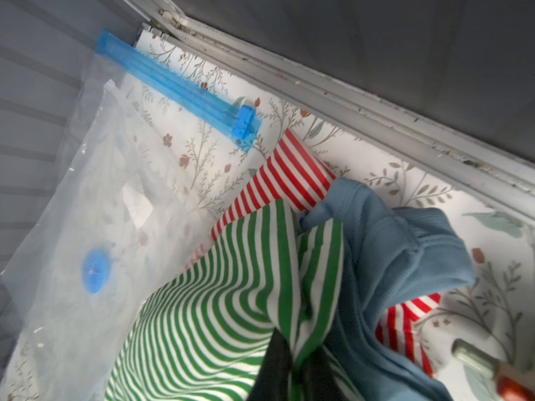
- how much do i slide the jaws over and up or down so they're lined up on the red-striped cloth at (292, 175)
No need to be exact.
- Left by 1 cm, up by 2 cm.
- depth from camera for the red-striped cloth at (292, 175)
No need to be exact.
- Roughly 18 cm.
